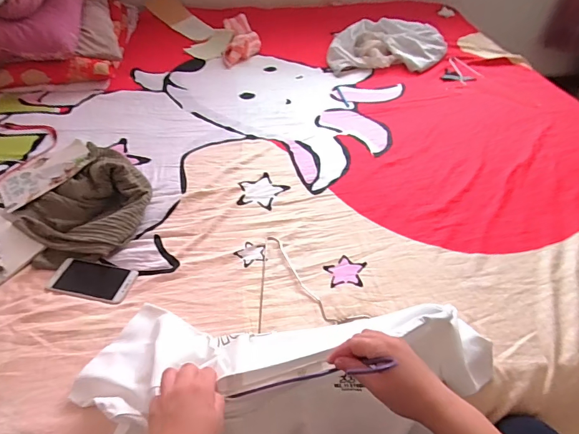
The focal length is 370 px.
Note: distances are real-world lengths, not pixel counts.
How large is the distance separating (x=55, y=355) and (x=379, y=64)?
48.71 inches

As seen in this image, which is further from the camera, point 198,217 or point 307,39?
point 307,39

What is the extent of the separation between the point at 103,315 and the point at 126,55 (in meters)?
1.057

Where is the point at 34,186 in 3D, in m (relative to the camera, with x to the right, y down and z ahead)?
(-0.569, -0.069, 0.830)

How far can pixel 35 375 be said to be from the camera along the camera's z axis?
0.549 metres

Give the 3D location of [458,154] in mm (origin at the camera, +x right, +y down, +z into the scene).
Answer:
(444, -165, 975)

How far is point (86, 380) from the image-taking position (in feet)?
1.718

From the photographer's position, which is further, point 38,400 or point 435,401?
point 38,400

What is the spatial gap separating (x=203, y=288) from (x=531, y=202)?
733mm

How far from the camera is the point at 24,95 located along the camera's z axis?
1122mm

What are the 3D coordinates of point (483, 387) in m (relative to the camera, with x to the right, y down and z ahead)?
(0.285, 0.251, 0.548)

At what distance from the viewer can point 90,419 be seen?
19.86 inches

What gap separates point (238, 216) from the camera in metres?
0.805

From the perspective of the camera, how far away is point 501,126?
40.96 inches

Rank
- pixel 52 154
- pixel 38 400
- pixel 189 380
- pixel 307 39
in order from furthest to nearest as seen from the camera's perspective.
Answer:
pixel 307 39 > pixel 52 154 > pixel 38 400 > pixel 189 380

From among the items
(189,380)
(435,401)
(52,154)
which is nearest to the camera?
(435,401)

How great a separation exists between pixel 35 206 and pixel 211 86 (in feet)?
2.165

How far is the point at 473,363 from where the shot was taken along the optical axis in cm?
54.8

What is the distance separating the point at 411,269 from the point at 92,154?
757 millimetres

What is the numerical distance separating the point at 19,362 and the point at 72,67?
36.75 inches

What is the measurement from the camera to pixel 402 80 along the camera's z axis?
126.7cm

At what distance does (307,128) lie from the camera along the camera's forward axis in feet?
3.483
